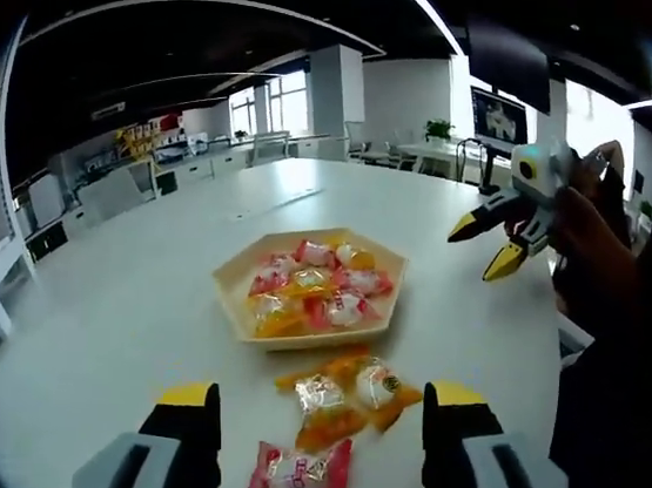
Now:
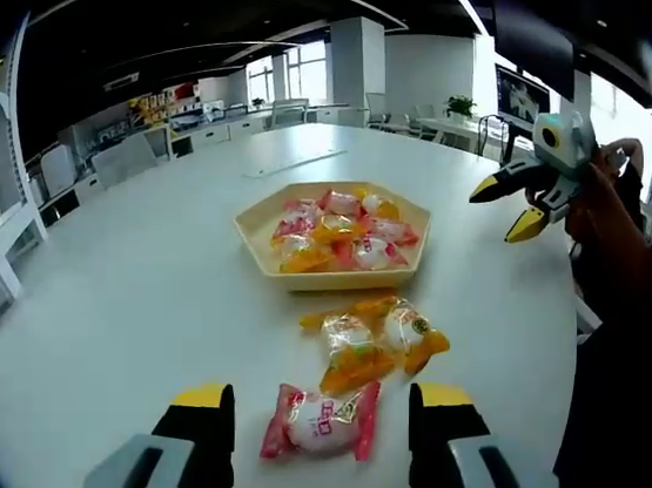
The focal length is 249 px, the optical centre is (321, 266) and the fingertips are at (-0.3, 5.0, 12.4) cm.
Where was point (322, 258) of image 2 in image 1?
[296, 317]
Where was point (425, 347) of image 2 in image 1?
[396, 403]
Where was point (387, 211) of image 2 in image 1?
[360, 262]
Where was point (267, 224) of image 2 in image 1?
[244, 278]
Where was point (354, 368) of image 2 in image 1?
[326, 428]
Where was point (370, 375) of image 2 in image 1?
[342, 433]
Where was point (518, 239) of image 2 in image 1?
[496, 277]
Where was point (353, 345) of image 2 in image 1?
[324, 407]
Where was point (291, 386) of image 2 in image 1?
[269, 444]
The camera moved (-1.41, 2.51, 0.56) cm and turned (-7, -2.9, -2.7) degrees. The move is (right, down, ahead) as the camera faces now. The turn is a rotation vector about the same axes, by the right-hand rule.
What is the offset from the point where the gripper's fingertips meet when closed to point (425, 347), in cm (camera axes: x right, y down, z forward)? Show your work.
Same point in image 1: (396, 403)
Lens distortion: too large to triangulate
Depth by eye ≈ 15.2 cm
Right of the camera ≈ 7.1 cm
Down from the camera ≈ 5.5 cm
Offset = (right, down, depth) − fingertips = (7.1, 5.5, 15.2) − (-0.3, 5.0, 12.4) = (7.4, 0.5, 2.8) cm
If I closed now, would that point be between the fingertips? no
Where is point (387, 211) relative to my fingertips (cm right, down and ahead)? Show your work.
Same point in image 1: (360, 262)
Lens distortion: too large to triangulate
Depth by eye ≈ 26.2 cm
Right of the camera ≈ 7.2 cm
Down from the camera ≈ -6.1 cm
Offset = (right, down, depth) − fingertips = (7.2, -6.1, 26.2) − (-0.3, 5.0, 12.4) = (7.5, -11.1, 13.8) cm
If I closed now, would that point be between the fingertips? no
